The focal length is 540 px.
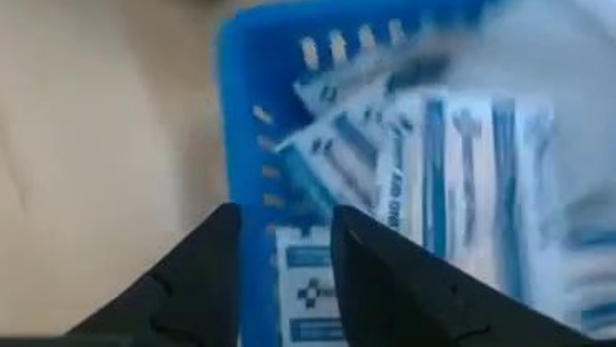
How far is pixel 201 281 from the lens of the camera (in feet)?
0.237

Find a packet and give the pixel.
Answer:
[306, 306]

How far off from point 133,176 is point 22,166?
31 mm

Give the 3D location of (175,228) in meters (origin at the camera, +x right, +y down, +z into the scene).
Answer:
(-0.038, 0.015, 0.150)

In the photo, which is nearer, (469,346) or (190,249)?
(469,346)

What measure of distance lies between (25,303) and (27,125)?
0.048 metres

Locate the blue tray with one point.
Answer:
(239, 98)

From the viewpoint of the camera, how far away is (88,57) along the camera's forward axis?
15.1 cm

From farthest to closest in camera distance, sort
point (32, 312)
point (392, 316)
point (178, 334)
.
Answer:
point (32, 312), point (392, 316), point (178, 334)

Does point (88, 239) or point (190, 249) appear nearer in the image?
point (190, 249)

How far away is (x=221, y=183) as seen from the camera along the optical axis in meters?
0.156

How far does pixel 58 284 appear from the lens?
13.8cm

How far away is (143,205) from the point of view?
14.8cm

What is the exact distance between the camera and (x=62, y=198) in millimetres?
142

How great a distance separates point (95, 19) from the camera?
15.4 centimetres

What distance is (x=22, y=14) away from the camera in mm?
148

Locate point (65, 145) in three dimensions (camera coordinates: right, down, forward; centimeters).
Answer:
(-6.9, -0.8, 14.5)
